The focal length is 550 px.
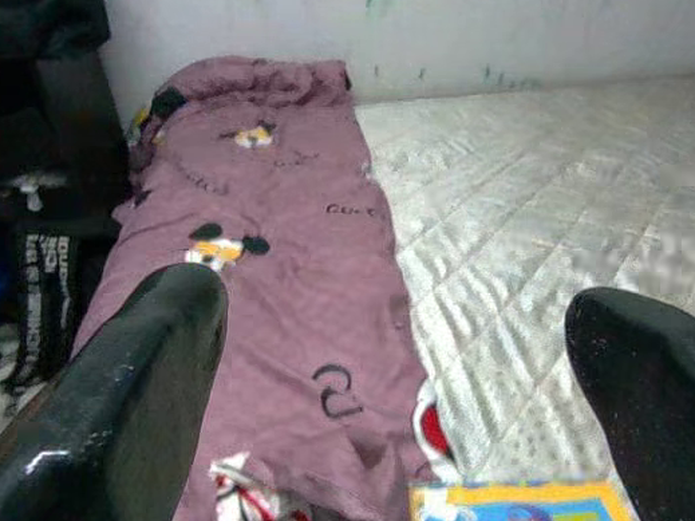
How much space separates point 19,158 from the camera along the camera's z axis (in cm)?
103.4

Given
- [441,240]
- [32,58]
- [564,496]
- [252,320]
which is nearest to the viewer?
[564,496]

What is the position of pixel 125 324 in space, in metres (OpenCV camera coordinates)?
(-0.030, 0.009, 0.075)

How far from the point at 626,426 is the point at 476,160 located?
3.399ft

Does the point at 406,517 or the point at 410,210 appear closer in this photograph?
the point at 406,517

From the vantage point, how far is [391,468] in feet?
1.30

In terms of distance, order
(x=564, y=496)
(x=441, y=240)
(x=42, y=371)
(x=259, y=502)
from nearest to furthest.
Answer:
(x=259, y=502) < (x=564, y=496) < (x=441, y=240) < (x=42, y=371)

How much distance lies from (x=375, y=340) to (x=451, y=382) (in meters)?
0.09

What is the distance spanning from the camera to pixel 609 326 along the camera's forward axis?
3.40 inches

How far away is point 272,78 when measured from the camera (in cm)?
129.0

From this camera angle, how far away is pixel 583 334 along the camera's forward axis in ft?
0.31

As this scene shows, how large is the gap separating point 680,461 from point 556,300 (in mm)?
649

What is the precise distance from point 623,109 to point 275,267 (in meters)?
1.00

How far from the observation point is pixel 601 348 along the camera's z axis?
0.09 metres

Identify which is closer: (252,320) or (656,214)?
(252,320)

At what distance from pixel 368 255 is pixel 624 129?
0.77 meters

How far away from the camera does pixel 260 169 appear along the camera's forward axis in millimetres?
1022

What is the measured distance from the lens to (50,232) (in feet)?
3.45

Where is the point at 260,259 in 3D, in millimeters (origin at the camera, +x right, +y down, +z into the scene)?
(-123, -1, 775)

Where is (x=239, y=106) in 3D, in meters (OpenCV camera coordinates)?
(-0.251, -0.355, 1.276)

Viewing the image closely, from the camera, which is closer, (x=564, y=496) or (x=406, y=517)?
(x=406, y=517)

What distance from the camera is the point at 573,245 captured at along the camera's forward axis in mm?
784

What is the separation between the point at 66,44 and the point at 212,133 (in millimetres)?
320
